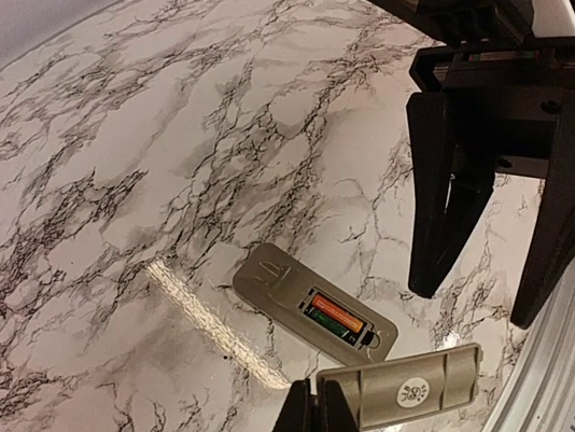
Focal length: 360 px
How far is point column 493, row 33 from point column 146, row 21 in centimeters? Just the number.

50.6

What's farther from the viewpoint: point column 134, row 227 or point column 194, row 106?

point column 194, row 106

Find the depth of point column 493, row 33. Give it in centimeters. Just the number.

8.0

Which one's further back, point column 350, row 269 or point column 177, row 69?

point column 177, row 69

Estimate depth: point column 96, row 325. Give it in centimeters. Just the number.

25.8

